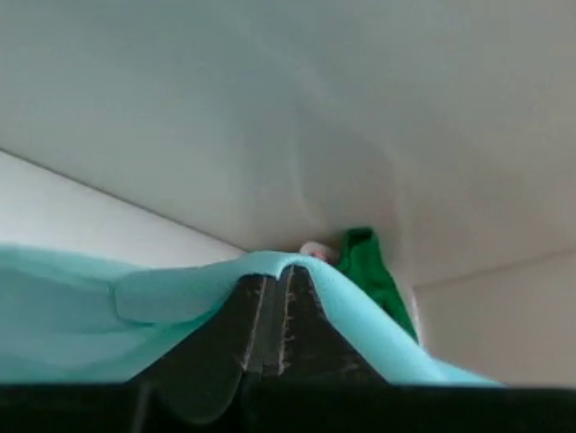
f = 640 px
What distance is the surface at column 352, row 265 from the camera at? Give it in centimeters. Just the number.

91.1

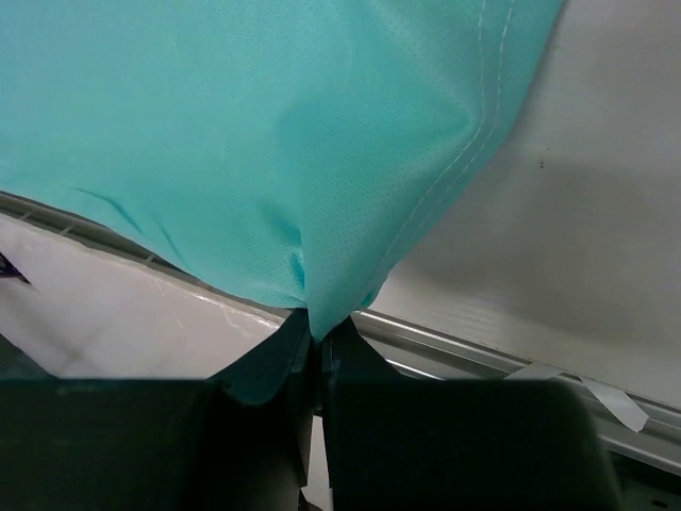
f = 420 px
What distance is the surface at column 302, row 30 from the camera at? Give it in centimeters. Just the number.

12.5

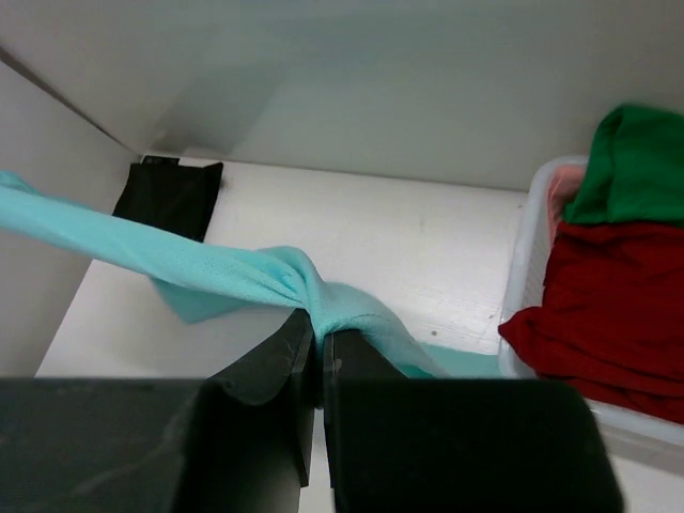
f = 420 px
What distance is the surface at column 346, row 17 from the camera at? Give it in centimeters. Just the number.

39.2

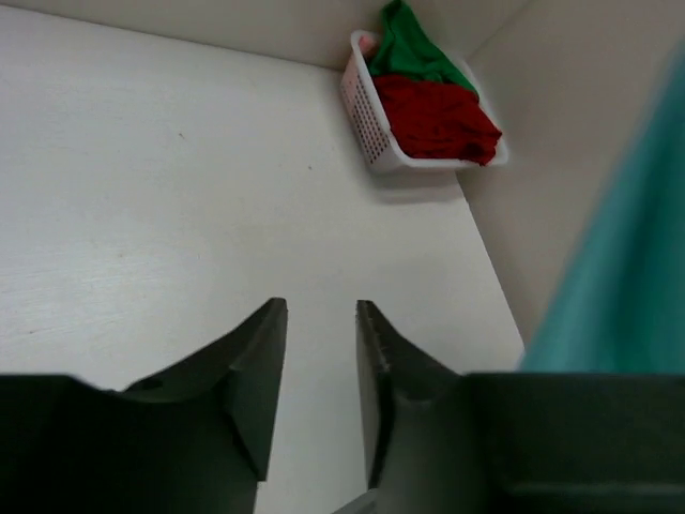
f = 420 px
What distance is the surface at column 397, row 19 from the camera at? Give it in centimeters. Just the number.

73.7

